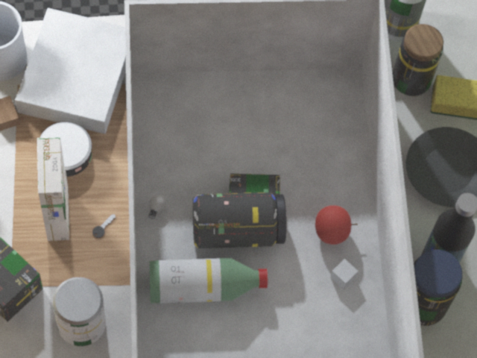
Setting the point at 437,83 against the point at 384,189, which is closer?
the point at 384,189

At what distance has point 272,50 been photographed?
7.468 ft

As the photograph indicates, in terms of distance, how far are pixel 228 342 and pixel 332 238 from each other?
0.229m

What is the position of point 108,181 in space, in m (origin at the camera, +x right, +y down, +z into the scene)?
(-0.210, 0.004, 2.239)

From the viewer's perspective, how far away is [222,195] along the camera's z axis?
7.081 ft

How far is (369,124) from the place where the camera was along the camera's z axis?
7.484ft

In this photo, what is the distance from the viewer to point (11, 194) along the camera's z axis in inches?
87.46

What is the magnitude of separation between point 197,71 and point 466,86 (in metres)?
0.447

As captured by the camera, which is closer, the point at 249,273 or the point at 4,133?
the point at 249,273

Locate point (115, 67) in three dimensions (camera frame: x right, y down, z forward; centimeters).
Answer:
(-20.1, -18.3, 227.6)

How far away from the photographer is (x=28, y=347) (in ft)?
6.947

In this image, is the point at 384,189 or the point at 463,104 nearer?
the point at 384,189

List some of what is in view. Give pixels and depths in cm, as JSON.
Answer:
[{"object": "plate", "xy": [443, 165], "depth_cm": 227.8}, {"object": "can", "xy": [79, 311], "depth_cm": 203.0}]

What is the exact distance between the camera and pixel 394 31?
235.1 centimetres

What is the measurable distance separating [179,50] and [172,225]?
28.8cm

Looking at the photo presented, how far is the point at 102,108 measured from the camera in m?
2.243

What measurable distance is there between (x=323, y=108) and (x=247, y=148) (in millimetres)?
148

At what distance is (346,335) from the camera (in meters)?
2.148
